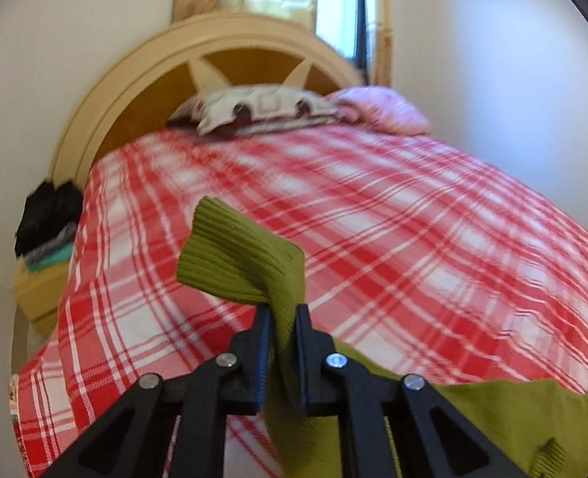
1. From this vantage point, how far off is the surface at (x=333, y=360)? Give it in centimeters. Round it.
7 cm
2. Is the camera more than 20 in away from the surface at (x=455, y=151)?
Yes
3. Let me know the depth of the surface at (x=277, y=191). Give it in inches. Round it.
18 in
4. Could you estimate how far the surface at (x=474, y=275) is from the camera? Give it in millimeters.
310 mm
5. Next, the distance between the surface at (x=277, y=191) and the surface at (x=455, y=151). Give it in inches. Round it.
40 in
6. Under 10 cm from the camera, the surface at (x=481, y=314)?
No
